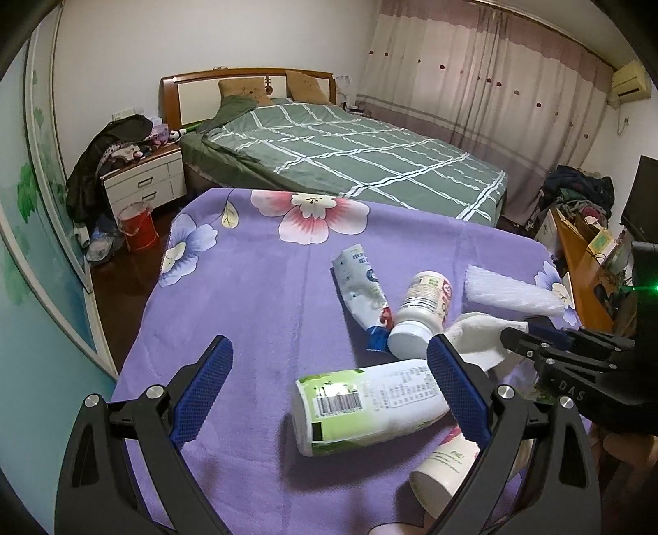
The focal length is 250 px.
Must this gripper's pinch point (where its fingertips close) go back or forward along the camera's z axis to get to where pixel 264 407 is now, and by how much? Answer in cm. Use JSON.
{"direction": "forward", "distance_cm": 3.5}

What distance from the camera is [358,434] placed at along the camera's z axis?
11.6 cm

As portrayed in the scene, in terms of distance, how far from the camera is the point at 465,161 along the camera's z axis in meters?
1.525

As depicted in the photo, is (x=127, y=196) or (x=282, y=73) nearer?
(x=127, y=196)

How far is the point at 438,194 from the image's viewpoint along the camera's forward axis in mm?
911

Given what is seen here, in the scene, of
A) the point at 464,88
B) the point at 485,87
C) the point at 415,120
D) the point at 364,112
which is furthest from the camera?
the point at 364,112

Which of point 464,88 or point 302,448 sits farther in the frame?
point 464,88

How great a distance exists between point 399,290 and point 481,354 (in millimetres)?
119

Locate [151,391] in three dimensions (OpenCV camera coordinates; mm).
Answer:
(-58, 40, 62)

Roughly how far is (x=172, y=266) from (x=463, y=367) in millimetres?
297

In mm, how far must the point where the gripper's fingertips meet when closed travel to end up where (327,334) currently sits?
94

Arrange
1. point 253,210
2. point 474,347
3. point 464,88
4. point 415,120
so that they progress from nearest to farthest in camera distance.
point 474,347
point 253,210
point 464,88
point 415,120

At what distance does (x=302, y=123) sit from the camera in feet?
5.520

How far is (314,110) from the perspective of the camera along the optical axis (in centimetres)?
189.6

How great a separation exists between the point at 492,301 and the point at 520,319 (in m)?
0.045

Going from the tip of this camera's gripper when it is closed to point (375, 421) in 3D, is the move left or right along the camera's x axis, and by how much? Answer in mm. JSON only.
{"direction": "right", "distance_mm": 27}

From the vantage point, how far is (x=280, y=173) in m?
0.930

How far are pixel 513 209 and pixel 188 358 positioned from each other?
3.073 metres

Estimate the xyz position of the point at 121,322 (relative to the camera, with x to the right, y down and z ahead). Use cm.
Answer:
(-101.7, 25.2, 93.4)

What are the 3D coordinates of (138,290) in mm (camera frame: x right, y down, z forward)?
(-1007, 105, 1085)

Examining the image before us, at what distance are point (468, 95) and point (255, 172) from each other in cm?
259.3

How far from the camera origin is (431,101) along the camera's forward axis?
2270 millimetres

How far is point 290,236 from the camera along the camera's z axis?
12.50 inches

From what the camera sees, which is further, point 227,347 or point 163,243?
point 163,243

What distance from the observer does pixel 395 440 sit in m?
0.154

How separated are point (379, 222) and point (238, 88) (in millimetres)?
1984

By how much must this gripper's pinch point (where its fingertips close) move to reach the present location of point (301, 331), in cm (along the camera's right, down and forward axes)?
(-2.2, 1.9, 9.1)
